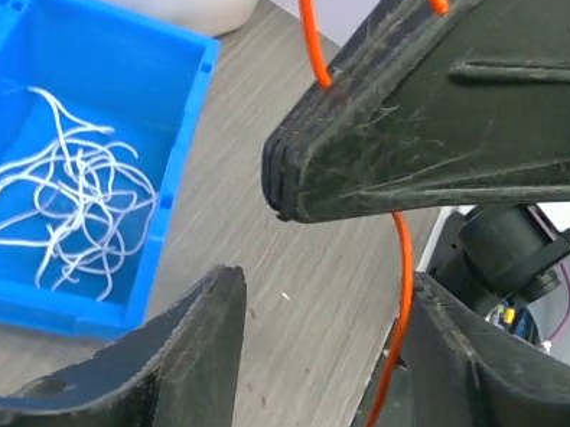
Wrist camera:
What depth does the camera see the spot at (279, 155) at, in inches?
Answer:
approximately 3.6 inches
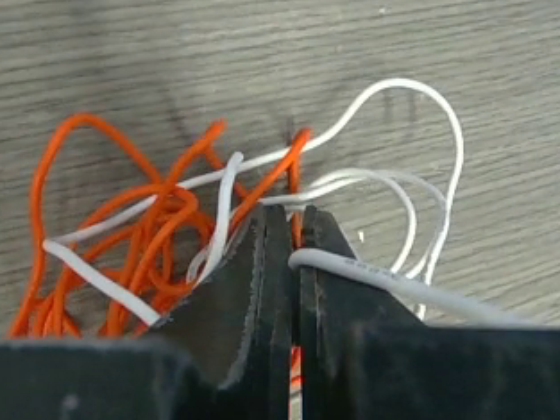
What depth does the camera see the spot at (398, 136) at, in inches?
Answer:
approximately 6.5 inches
